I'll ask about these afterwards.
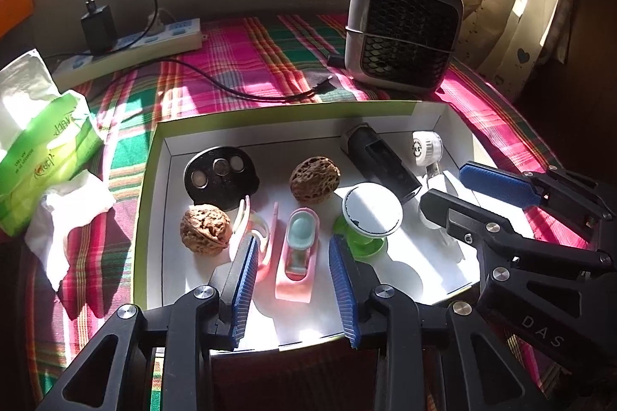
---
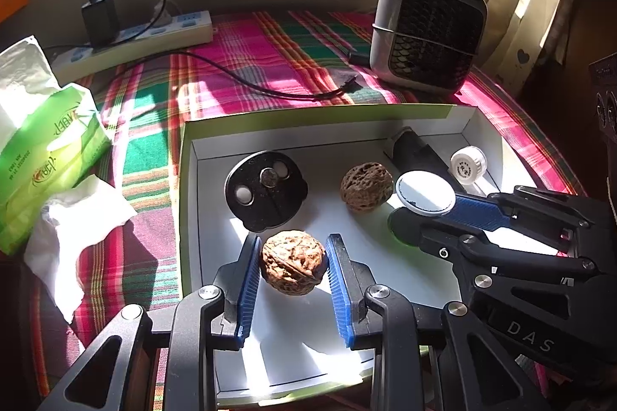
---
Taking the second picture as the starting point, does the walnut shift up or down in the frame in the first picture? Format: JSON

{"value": "up"}

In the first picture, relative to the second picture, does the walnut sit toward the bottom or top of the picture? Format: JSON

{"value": "top"}

